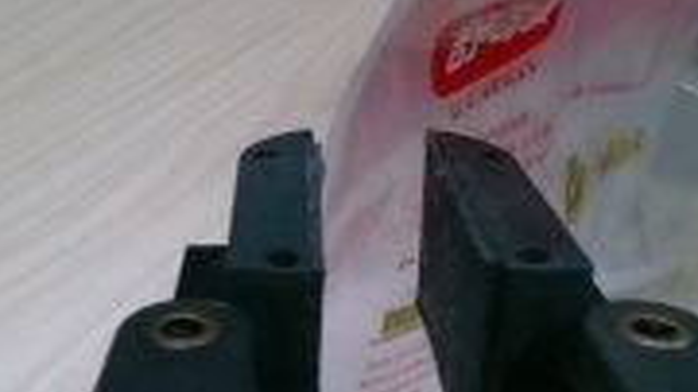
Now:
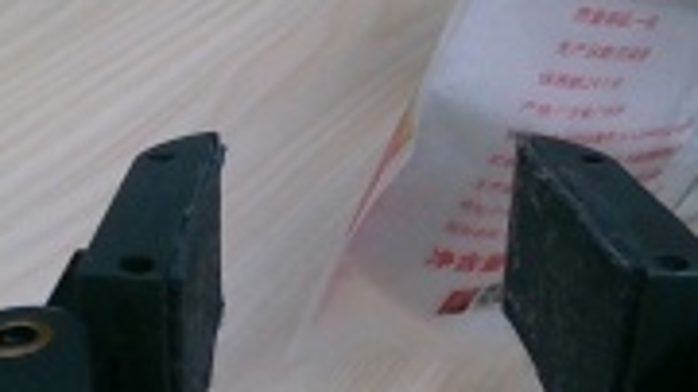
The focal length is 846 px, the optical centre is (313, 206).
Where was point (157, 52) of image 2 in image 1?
[116, 113]
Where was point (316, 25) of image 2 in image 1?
[274, 90]
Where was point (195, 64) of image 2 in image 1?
[153, 126]
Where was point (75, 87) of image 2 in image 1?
[34, 146]
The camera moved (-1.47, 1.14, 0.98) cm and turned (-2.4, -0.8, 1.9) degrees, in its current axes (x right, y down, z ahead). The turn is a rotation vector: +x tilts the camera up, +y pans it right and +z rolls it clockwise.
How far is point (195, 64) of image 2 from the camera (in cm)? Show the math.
Match in image 1: (153, 126)
Lens distortion: small
Corrected for the turn = (153, 126) rotated by (2.4, 0.8, -1.9) degrees = (161, 96)
Shift in x = 161 - 195 = -34 px
Pixels from centre = 161 - 313 = -152 px
Depth = (focal length * move right - pixels from centre * move ahead) / shift = (846 * (-1.47) - (-152) * 0.98) / (-34) = (-1243.62 - (-148.96)) / (-34) = -1094.66 / (-34) = 32.2 cm
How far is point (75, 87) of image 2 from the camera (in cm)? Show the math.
Match in image 1: (34, 146)
Lens distortion: small
Corrected for the turn = (34, 146) rotated by (2.4, 0.8, -1.9) degrees = (44, 120)
Shift in y = 120 - 87 = 33 px
Pixels from centre = 120 - 206 = -86 px
Depth = (focal length * move down - pixels from centre * move ahead) / shift = (846 * 1.14 - (-86) * 0.98) / 33 = (964.44 - (-84.28)) / 33 = 1048.72 / 33 = 31.8 cm
